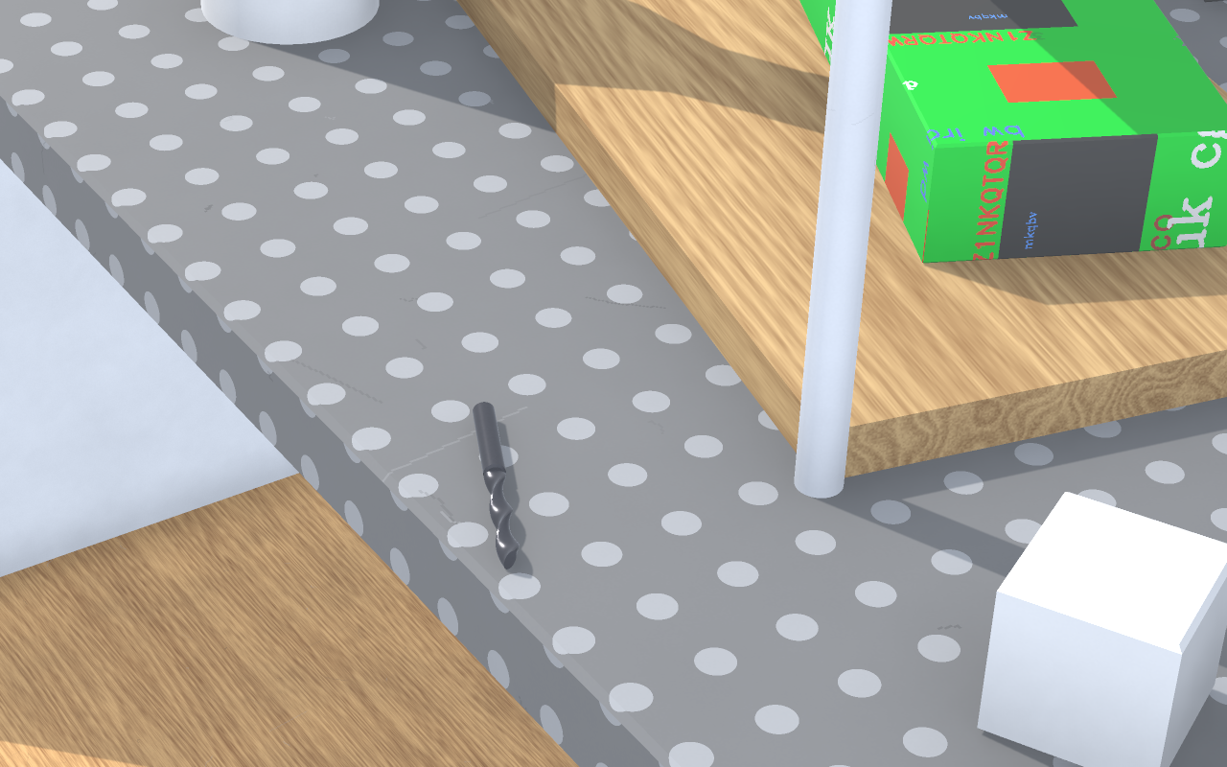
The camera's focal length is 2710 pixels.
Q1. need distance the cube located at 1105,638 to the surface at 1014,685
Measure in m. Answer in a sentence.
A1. A string stretched from the cube located at 1105,638 to the surface at 1014,685 would measure 0.029 meters.

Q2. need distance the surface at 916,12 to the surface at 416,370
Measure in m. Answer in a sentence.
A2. A string stretched from the surface at 916,12 to the surface at 416,370 would measure 0.192 meters.

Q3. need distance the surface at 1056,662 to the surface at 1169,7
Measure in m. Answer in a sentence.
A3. A string stretched from the surface at 1056,662 to the surface at 1169,7 would measure 0.399 meters.

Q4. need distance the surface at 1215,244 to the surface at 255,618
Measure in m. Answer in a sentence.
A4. A string stretched from the surface at 1215,244 to the surface at 255,618 would measure 1.040 meters.

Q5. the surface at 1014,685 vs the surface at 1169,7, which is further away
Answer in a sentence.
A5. Of the two, the surface at 1014,685 and the surface at 1169,7, the farther is the surface at 1169,7.

